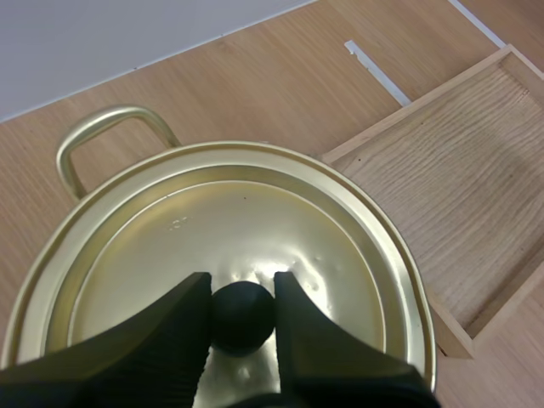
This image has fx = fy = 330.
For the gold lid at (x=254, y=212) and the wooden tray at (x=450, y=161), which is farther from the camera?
the wooden tray

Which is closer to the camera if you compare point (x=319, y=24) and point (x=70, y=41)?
point (x=70, y=41)

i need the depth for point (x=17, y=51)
19.6 cm

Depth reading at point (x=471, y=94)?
31.0 cm

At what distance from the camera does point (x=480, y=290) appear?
23.6 cm

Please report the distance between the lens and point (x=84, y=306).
13.1 cm

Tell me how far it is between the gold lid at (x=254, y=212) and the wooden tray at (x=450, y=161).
20.0 cm

